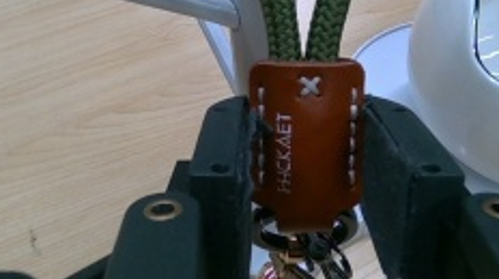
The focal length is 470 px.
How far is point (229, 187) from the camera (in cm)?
7.5
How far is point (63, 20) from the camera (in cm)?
35.3
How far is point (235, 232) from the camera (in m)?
0.077
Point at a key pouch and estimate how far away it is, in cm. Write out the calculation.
Position in the image: (304, 93)
Edge pixels: (306, 63), (306, 230)
Size in pixels = 230 − 63 = 167 px
Actual size ≈ 3.6 cm
Depth = focal length × actual size / size in pixels = 470 × 3.6 / 167 = 10.1 cm
